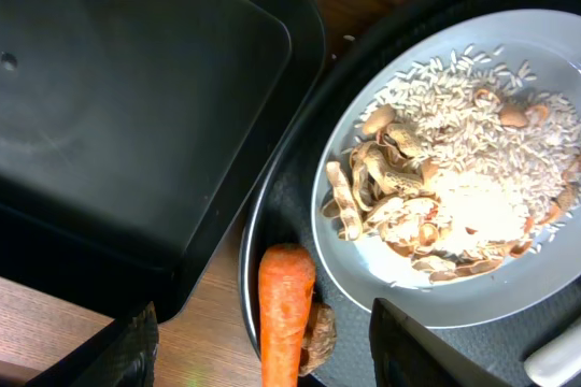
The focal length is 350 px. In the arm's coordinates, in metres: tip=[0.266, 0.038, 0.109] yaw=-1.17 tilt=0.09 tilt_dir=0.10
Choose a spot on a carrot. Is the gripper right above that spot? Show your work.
Carrot: pixel (288, 268)
Spot straight below the gripper: (260, 190)
Error right in the picture ≈ 0.015 m
Error up in the picture ≈ -0.043 m
Picture right, in the arm's axes = (cos(yaw), sin(yaw)) = (cos(-1.17), sin(-1.17)) = (0.390, -0.921)
Picture up, in the arm's axes = (-sin(yaw), cos(yaw)) = (0.921, 0.390)
Move = error right · picture right + error up · picture up = 0.015 · (0.390, -0.921) + (-0.043) · (0.921, 0.390) = (-0.034, -0.031) m
New position = tip + move = (0.266, 0.038) + (-0.034, -0.031) = (0.232, 0.007) m
Distance to move = √((-0.034)² + (-0.031)²) = 0.046 m
Lined up (within 0.02 m)? 0.046 ≥ 0.02, so no
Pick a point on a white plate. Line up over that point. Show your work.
White plate: pixel (553, 38)
Spot straight below the gripper: (260, 190)
Error right in the picture ≈ 0.142 m
Error up in the picture ≈ 0.078 m
Picture right, in the arm's axes = (cos(yaw), sin(yaw)) = (cos(-1.17), sin(-1.17)) = (0.390, -0.921)
Picture up, in the arm's axes = (-sin(yaw), cos(yaw)) = (0.921, 0.390)
Move = error right · picture right + error up · picture up = 0.142 · (0.390, -0.921) + 0.078 · (0.921, 0.390) = (0.127, -0.100) m
New position = tip + move = (0.266, 0.038) + (0.127, -0.100) = (0.393, -0.062) m
Distance to move = √(0.127² + (-0.100)²) = 0.162 m
Lined up to begin with (within 0.02 m)? 0.162 ≥ 0.02, so no
